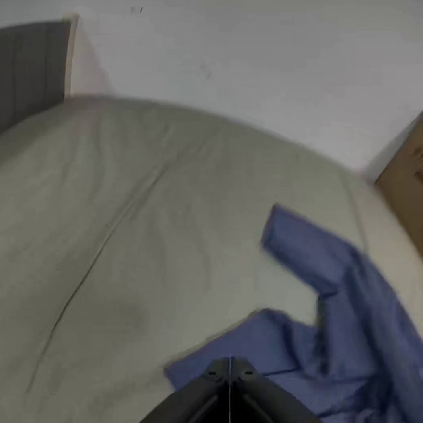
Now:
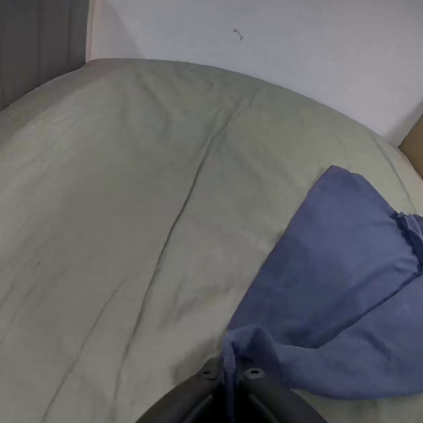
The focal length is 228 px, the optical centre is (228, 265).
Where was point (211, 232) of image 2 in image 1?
[100, 307]
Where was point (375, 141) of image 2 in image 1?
[343, 178]
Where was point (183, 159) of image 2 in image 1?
[99, 227]
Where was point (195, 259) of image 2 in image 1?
[81, 332]
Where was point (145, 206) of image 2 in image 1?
[54, 279]
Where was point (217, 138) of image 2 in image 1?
[140, 199]
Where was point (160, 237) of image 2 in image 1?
[59, 310]
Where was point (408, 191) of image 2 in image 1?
[367, 235]
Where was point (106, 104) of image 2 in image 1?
[56, 158]
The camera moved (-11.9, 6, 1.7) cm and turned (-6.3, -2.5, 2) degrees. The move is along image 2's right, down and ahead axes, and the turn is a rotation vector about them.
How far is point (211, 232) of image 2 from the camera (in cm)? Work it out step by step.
Match in image 1: (100, 307)
Lens distortion: too large to triangulate
Depth ~ 22.7 cm
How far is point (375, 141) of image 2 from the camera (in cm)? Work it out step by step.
Match in image 1: (343, 178)
Lens distortion: too large to triangulate
Depth ~ 70.1 cm
